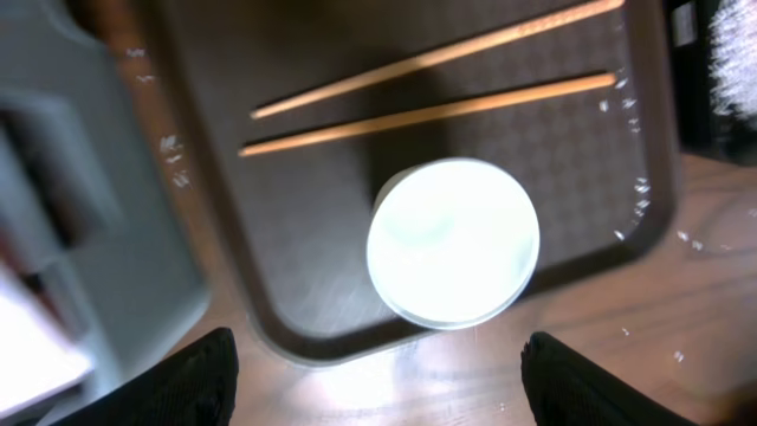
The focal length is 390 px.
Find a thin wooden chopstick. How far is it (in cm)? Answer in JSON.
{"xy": [580, 84], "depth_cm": 24.8}
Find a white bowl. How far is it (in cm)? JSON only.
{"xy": [453, 234], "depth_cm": 16.9}
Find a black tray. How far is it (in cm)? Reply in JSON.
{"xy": [243, 52], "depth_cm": 22.1}
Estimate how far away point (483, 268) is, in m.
0.174
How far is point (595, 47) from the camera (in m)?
0.247
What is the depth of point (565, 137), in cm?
25.6
